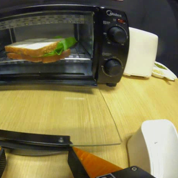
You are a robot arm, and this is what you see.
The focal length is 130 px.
How much farther off is the black toaster oven @ <47, 46> than the black handle @ <18, 136>?
3.1 in

How much farther off is the spot at <2, 21> than the spot at <35, 151>?
3.2 in

How much farther off is the spot at <54, 48> than the spot at <0, 157>?
4.8 in

For this image, determine the depth of the spot at <72, 79>.
10.3 in

Depth of the spot at <96, 93> from the viewer?
11.1 in

Estimate how far from the lens the spot at <42, 89> is.
10.5 in

